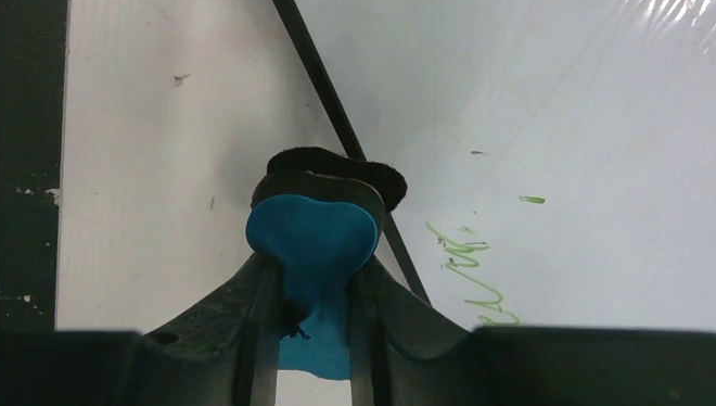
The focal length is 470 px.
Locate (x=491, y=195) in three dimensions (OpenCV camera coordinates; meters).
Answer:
(0.062, -0.003, 0.224)

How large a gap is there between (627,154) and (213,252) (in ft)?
0.66

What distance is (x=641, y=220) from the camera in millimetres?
257

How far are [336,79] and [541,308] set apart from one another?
6.88 inches

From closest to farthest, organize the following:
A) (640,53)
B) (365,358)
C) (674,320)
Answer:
(365,358) < (640,53) < (674,320)

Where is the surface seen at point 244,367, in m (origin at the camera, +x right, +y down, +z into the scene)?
(-0.018, 0.026, 0.074)

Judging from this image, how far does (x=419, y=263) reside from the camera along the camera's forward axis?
22.9cm

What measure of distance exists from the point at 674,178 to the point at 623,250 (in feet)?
0.14

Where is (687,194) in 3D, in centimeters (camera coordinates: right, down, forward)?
(17.2, -0.4, 25.8)

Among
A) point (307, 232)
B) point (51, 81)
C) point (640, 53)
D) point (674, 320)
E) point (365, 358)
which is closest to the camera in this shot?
point (365, 358)

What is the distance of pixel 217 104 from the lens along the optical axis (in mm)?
171

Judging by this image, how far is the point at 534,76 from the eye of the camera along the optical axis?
202 mm

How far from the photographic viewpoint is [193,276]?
0.653 ft

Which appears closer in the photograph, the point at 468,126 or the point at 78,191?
the point at 78,191

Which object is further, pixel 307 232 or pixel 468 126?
pixel 468 126

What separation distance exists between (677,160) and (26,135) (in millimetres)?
295

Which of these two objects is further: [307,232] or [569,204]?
[569,204]

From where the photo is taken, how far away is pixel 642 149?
0.24 m

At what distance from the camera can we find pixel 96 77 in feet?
0.51

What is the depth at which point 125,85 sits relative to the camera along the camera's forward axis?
159mm

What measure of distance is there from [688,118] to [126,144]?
25.4 centimetres

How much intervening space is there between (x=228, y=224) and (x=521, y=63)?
0.454 ft

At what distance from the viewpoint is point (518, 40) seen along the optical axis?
0.634ft
